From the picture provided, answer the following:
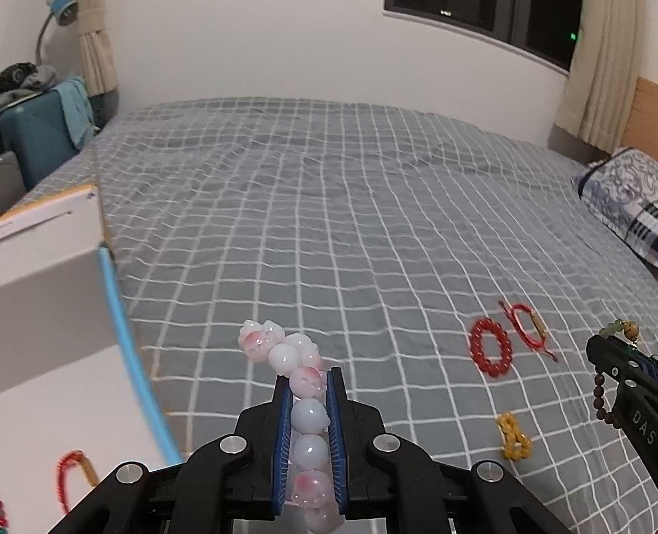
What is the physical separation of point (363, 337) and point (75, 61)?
126.5 cm

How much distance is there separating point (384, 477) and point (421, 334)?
0.31m

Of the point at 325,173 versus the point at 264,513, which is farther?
the point at 325,173

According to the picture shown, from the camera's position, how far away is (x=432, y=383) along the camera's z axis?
30.8cm

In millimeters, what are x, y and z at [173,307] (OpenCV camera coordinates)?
(-177, 43, 352)

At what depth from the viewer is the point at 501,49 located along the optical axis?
36.70 inches

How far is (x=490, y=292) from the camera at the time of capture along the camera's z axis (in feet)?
1.44

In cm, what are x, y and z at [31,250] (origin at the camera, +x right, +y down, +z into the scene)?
(-43.6, -3.9, 35.3)

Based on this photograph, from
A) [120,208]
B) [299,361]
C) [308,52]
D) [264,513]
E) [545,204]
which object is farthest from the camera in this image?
[308,52]

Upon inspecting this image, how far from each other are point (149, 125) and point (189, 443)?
39.23 inches

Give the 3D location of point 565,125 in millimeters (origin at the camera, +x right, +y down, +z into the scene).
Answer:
(925, -577, 986)

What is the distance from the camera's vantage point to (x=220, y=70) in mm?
979

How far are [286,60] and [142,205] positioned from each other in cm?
75.2

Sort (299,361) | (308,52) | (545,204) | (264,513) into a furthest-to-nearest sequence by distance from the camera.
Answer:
(308,52)
(545,204)
(299,361)
(264,513)

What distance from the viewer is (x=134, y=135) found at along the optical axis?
832 millimetres

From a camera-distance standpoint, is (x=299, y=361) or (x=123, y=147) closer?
(x=299, y=361)

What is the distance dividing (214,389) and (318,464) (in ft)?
0.69

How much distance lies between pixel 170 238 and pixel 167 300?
15.0 centimetres

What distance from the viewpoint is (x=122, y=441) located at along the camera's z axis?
0.718ft

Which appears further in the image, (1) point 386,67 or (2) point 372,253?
(1) point 386,67

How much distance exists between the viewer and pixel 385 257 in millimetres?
484

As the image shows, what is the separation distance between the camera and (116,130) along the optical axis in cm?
86.2

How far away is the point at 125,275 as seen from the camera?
0.39 meters
